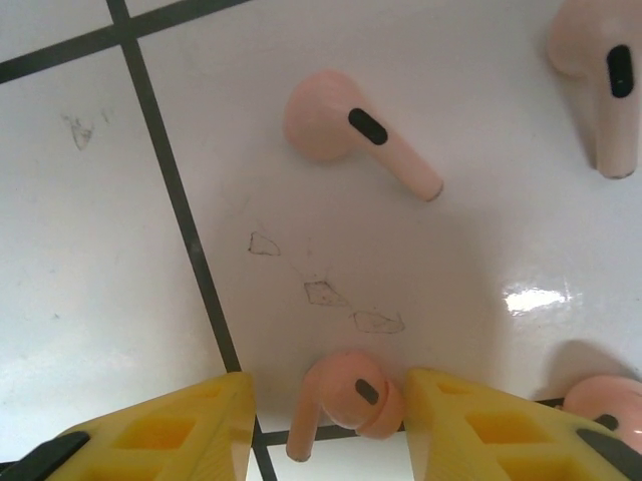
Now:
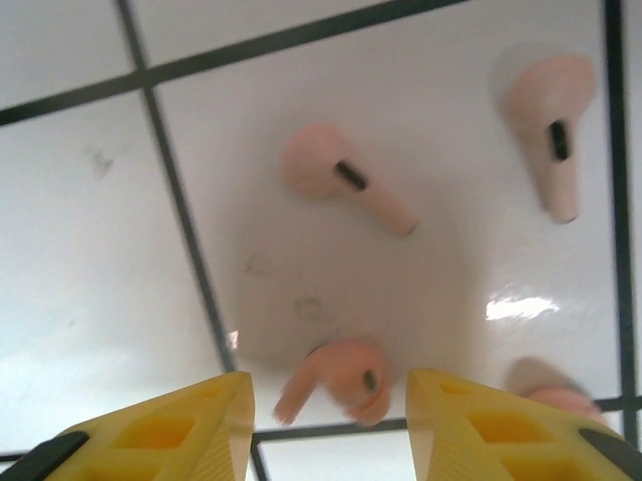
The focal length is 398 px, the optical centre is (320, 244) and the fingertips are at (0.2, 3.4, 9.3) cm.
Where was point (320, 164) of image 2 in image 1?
[329, 114]
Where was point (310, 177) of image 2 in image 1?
[317, 132]
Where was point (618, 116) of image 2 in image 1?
out of view
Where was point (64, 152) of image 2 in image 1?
[38, 122]
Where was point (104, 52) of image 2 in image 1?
[78, 1]
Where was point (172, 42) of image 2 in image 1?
out of view
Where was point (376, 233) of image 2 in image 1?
[395, 200]
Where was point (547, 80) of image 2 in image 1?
[604, 3]
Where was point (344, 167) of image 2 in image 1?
[357, 116]
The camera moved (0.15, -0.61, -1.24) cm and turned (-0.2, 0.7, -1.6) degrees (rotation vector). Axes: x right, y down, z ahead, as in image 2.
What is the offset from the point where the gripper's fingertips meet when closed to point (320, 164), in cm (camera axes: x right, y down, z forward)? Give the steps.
Match in image 1: (329, 114)
Lens distortion: small
Corrected for the turn = (329, 114) rotated by (0.2, -0.7, 1.6) degrees = (328, 113)
Parallax in y = 113 - 164 = -51 px
Pixels from centre = 113 - 244 = -131 px
Depth = (focal length · move down - pixels from centre · move ahead) / parallax = (398 · (-0.61) - (-131) · (-1.24)) / (-51) = (-242.78 - 162.44) / (-51) = -405.22 / (-51) = 7.9 cm
Right of the camera = (x - centre x) · depth / focal length = (320 - 320) · 7.9 / 398 = 0.0 cm
Down from the camera = (y - centre y) · depth / focal length = (164 - 244) · 7.9 / 398 = -1.6 cm
Offset = (right, down, depth) - fingertips = (0.0, -1.6, 7.9) - (0.2, 3.4, 9.3) = (-0.2, -5.0, -1.4) cm
Would closing now pinch that exact spot? no
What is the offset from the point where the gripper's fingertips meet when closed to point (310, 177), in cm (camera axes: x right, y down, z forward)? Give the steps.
Match in image 1: (317, 132)
Lens distortion: small
Corrected for the turn = (317, 132) rotated by (0.2, -0.7, 1.6) degrees = (315, 130)
Parallax in y = 130 - 177 = -47 px
Pixels from centre = 130 - 244 = -114 px
Depth = (focal length · move down - pixels from centre · move ahead) / parallax = (398 · (-0.61) - (-114) · (-1.24)) / (-47) = (-242.78 - 141.36) / (-47) = -384.14 / (-47) = 8.2 cm
Right of the camera = (x - centre x) · depth / focal length = (310 - 320) · 8.2 / 398 = -0.2 cm
Down from the camera = (y - centre y) · depth / focal length = (177 - 244) · 8.2 / 398 = -1.4 cm
Offset = (right, down, depth) - fingertips = (-0.2, -1.4, 8.2) - (0.2, 3.4, 9.3) = (-0.4, -4.8, -1.1) cm
Would closing now pinch that exact spot? no
